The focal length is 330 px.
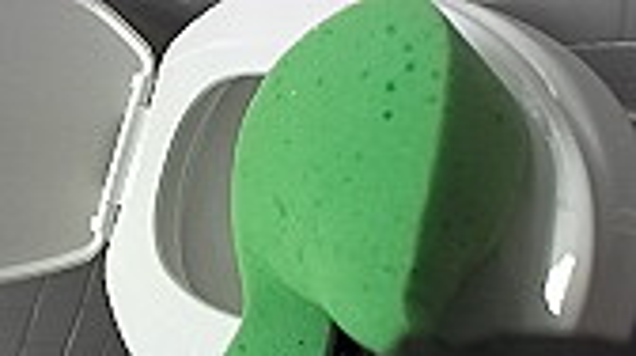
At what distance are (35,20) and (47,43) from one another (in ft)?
0.08

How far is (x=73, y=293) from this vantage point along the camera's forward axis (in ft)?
2.26

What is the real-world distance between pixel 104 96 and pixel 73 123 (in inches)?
1.96

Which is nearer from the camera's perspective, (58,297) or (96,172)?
(96,172)

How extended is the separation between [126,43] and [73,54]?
0.06 m

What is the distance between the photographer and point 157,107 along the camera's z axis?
407 mm

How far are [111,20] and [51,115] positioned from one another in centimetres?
14.0

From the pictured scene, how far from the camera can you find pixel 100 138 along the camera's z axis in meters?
0.42

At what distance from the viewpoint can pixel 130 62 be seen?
0.42 m

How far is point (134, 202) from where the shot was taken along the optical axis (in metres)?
0.40

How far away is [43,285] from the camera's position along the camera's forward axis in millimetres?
652

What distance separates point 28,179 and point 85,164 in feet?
0.20

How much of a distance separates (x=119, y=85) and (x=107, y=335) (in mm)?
620

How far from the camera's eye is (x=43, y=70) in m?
0.40

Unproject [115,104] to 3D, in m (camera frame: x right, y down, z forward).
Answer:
(-0.250, -0.099, 0.425)

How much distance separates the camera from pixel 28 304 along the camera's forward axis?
0.64 m

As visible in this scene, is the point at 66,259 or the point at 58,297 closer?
the point at 66,259

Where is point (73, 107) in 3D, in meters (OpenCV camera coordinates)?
(-0.298, -0.093, 0.417)

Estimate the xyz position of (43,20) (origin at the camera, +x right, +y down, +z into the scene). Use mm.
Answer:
(-316, -191, 390)

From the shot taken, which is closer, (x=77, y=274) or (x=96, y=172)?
(x=96, y=172)

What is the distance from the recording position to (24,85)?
0.40 meters
